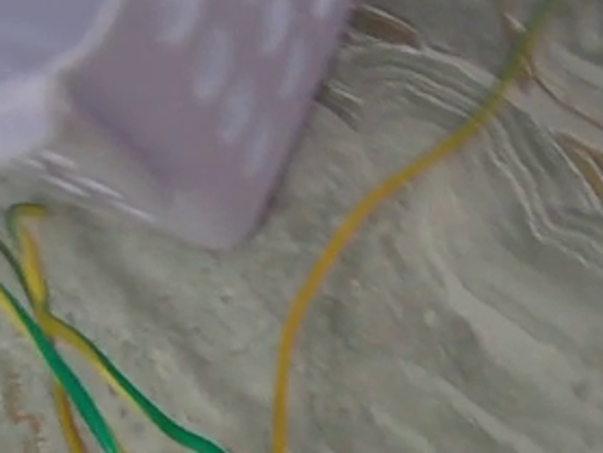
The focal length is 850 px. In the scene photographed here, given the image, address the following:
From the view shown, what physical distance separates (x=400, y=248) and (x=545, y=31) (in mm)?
47

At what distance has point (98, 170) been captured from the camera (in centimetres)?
9.9

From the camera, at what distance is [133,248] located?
16.5cm

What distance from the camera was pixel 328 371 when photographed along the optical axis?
0.497ft

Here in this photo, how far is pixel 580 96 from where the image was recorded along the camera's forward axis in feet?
0.519

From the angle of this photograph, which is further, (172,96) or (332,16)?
(332,16)

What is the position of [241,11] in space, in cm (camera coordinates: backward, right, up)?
(-11.4, -0.8, 2.8)

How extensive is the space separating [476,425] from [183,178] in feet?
0.220

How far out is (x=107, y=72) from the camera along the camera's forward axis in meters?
0.087

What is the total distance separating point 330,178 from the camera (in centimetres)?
16.2

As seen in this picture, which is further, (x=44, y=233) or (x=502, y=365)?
(x=44, y=233)

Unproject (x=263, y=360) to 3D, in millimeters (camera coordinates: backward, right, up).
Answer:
(-154, -7, -25)

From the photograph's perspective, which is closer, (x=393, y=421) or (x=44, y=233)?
(x=393, y=421)

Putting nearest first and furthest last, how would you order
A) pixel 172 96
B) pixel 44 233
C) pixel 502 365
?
pixel 172 96 < pixel 502 365 < pixel 44 233

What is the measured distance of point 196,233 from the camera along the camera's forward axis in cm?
14.4

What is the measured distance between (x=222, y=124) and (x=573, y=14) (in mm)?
76

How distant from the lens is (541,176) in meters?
0.155

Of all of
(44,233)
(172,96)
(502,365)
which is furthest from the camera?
(44,233)

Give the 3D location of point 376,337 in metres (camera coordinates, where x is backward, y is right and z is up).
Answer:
(-0.152, 0.013, -0.020)

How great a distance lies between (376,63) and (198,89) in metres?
0.065

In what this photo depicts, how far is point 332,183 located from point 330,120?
0.013 m

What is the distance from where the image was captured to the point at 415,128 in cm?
16.2

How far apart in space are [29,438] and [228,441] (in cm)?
4.0
